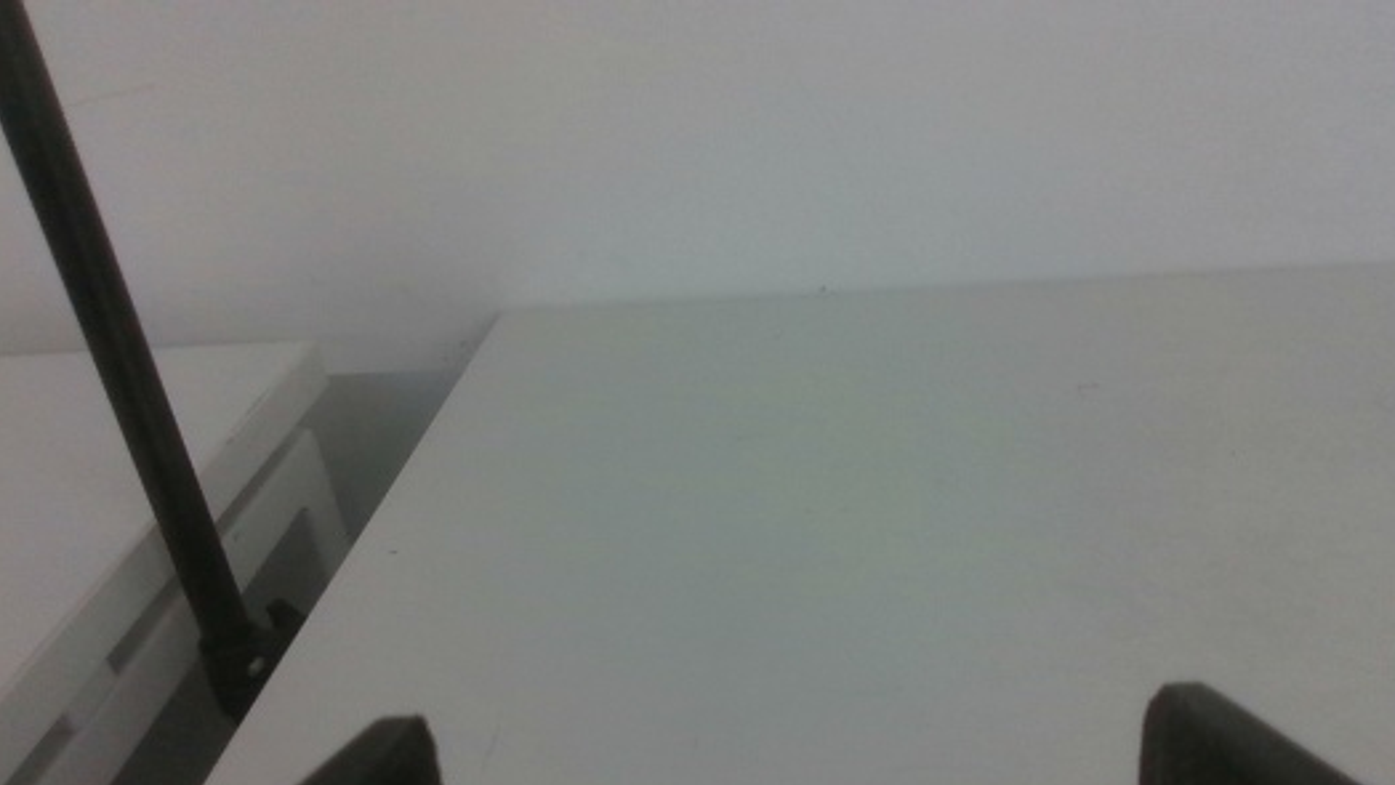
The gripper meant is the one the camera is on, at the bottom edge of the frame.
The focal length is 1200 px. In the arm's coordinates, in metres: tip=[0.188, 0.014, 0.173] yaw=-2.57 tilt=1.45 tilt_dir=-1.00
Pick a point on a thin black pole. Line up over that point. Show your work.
Thin black pole: at (123, 373)
Where the gripper would land: below the picture
Gap right in the picture ≈ -0.230 m
Gap up in the picture ≈ 0.306 m
Picture right, in the arm's axes = (cos(yaw), sin(yaw)) = (cos(-2.57), sin(-2.57)) = (-0.841, -0.541)
Picture up, in the arm's axes = (-sin(yaw), cos(yaw)) = (0.541, -0.841)
Move = gap right × picture right + gap up × picture up = -0.230 × (-0.841, -0.541) + 0.306 × (0.541, -0.841) = (0.359, -0.133) m
New position = tip + move = (0.188, 0.014) + (0.359, -0.133) = (0.547, -0.119) m
Length of the move = √(0.359² + (-0.133)²) = 0.383 m
Lined up already (within 0.02 m)? 0.383 ≥ 0.02, so no
